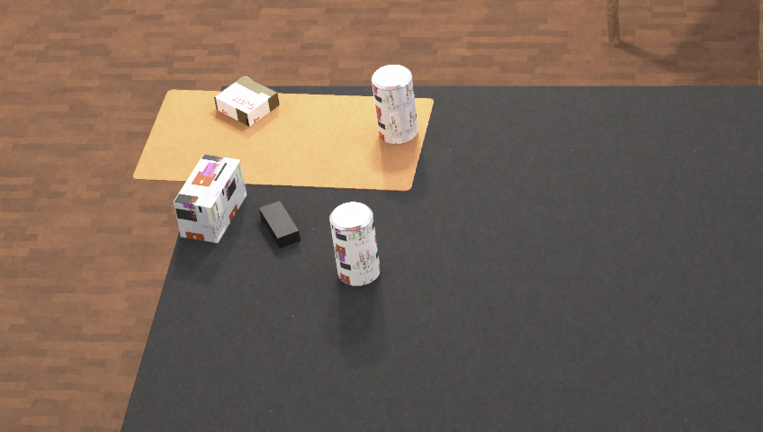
**What's the spatial distance between the point at (52, 340) and the box at (246, 101)?**
Roughly 101 cm

**which one closer to camera, the point at (52, 340) or the box at (246, 101)?**
The box at (246, 101)

**How far does the can at (354, 244) lie from the point of view of this shot?**
Roughly 332 cm

**Need depth of the point at (203, 202) from the camera.**
Roughly 346 cm

